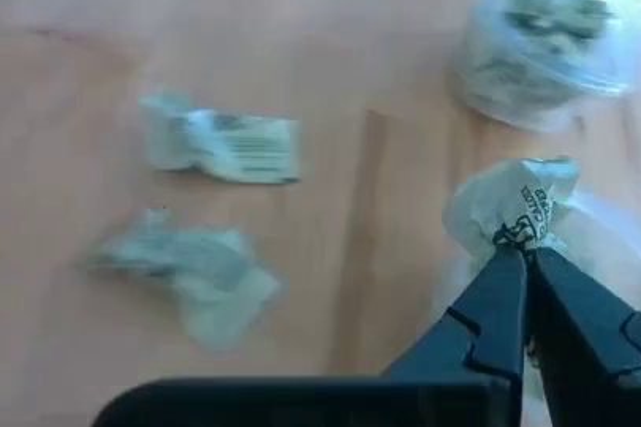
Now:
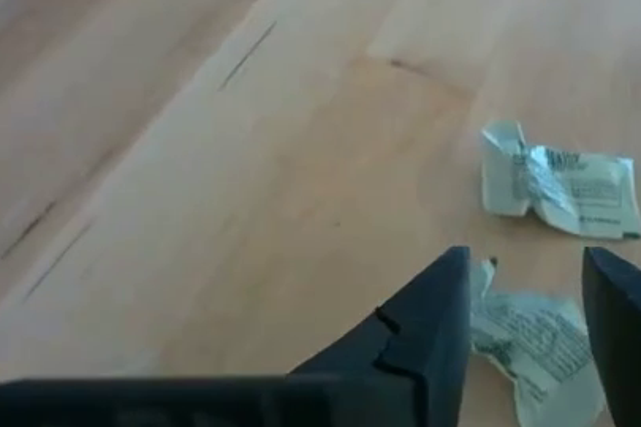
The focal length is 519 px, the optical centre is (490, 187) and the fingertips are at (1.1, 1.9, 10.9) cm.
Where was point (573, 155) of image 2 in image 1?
[232, 118]
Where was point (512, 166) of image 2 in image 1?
[169, 128]
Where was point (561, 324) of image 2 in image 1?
[222, 248]
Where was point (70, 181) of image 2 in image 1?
out of view
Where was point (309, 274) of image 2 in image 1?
out of view
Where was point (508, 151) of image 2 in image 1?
[167, 114]
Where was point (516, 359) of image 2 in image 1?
[183, 279]
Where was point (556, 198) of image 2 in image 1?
[217, 153]
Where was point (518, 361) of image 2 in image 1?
[185, 280]
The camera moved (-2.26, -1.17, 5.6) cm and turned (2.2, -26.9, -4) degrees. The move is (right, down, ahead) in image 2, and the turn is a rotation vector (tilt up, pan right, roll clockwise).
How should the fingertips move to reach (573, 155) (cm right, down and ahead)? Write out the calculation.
Same point in image 1: (232, 118)
Lens distortion: small
With the camera's turn undone = (232, 118) rotated by (-2.2, 26.9, 4) degrees = (499, 137)
Disparity in x = 499 - 573 = -74 px
Pixels from centre = 499 - 490 = 9 px
Depth = (focal length * move right - pixels from centre * move ahead) / disparity = (519 * (-2.26) - 9 * 5.6) / (-74) = (-1172.94 - 50.4) / (-74) = -1223.34 / (-74) = 16.5 cm
Right of the camera = (x - centre x) * depth / focal length = (573 - 490) * 16.5 / 519 = 2.6 cm
Down from the camera = (y - centre y) * depth / focal length = (155 - 187) * 16.5 / 519 = -1.0 cm
Offset = (right, down, depth) - fingertips = (2.6, -1.0, 16.5) - (1.1, 1.9, 10.9) = (1.5, -2.9, 5.6) cm
Would the fingertips close on that exact spot? no
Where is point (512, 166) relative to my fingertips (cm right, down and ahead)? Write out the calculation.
Same point in image 1: (169, 128)
Lens distortion: small
With the camera's turn undone = (169, 128) rotated by (-2.2, 26.9, 4) degrees = (450, 144)
Disparity in x = 450 - 512 = -62 px
Pixels from centre = 450 - 490 = -40 px
Depth = (focal length * move right - pixels from centre * move ahead) / disparity = (519 * (-2.26) - (-40) * 5.6) / (-62) = (-1172.94 - (-224)) / (-62) = -948.94 / (-62) = 15.3 cm
Right of the camera = (x - centre x) * depth / focal length = (512 - 490) * 15.3 / 519 = 0.6 cm
Down from the camera = (y - centre y) * depth / focal length = (166 - 187) * 15.3 / 519 = -0.6 cm
Offset = (right, down, depth) - fingertips = (0.6, -0.6, 15.3) - (1.1, 1.9, 10.9) = (-0.5, -2.5, 4.4) cm
Would the fingertips close on that exact spot? no
